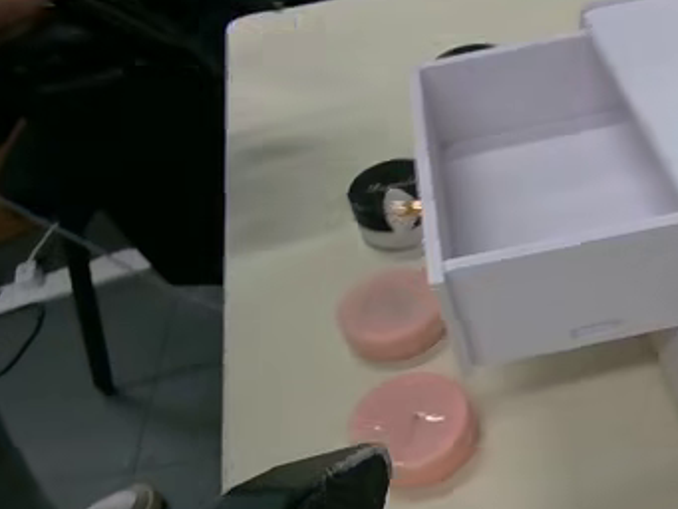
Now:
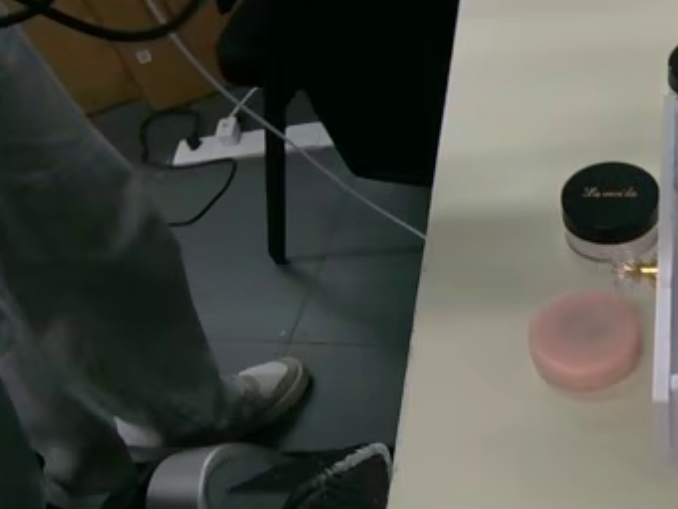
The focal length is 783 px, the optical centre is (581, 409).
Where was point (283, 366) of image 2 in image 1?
[131, 495]
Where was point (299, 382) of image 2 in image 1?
[151, 507]
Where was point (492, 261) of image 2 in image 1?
[294, 270]
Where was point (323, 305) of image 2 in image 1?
[163, 426]
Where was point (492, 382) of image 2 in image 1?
[310, 371]
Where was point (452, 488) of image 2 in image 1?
hidden
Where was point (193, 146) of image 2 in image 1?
out of view
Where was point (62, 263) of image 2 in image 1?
out of view
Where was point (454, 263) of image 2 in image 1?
[257, 279]
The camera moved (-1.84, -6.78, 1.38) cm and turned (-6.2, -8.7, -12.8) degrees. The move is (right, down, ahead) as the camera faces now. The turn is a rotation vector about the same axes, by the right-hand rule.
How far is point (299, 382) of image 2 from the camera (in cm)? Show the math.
Same point in image 1: (151, 507)
Lens distortion: small
Without the rotation = (151, 507) rotated by (6.2, 8.7, 12.8) degrees = (294, 340)
Disparity in y = 340 − 382 = -42 px
Pixels from centre = 340 − 409 = -69 px
Depth = (focal length × move down − pixels from centre × move ahead) / disparity = (783 × (-6.78) − (-69) × 1.38) / (-42) = (-5308.74 − (-95.22)) / (-42) = -5213.52 / (-42) = 124.1 cm
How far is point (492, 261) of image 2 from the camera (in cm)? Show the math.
Same point in image 1: (294, 270)
Lens distortion: small
Without the rotation = (294, 270) rotated by (6.2, 8.7, 12.8) degrees = (462, 141)
Disparity in y = 141 − 261 = -120 px
Pixels from centre = 141 − 409 = -268 px
Depth = (focal length × move down − pixels from centre × move ahead) / disparity = (783 × (-6.78) − (-268) × 1.38) / (-120) = (-5308.74 − (-369.84)) / (-120) = -4938.9 / (-120) = 41.2 cm
